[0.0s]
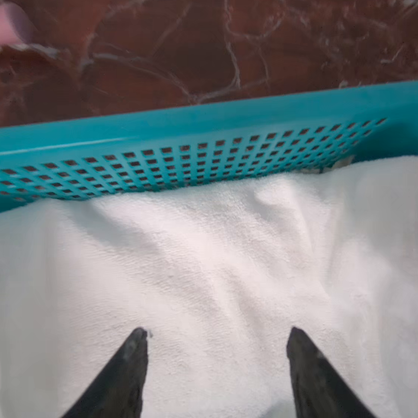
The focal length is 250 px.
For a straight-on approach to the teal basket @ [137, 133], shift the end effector 3.8 cm left and 5.6 cm up.
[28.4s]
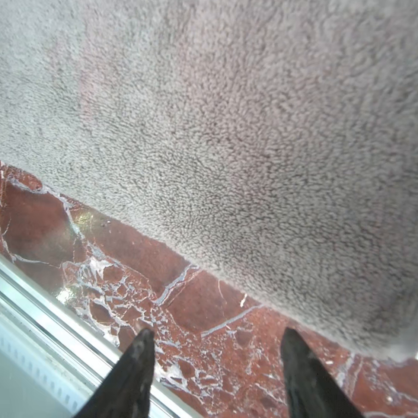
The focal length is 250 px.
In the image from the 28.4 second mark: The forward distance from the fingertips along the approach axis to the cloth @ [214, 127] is 5.8 cm.
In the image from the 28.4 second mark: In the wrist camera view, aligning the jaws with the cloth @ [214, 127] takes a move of 0.1 cm right and 6.1 cm up.
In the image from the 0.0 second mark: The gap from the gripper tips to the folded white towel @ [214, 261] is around 9.8 cm.
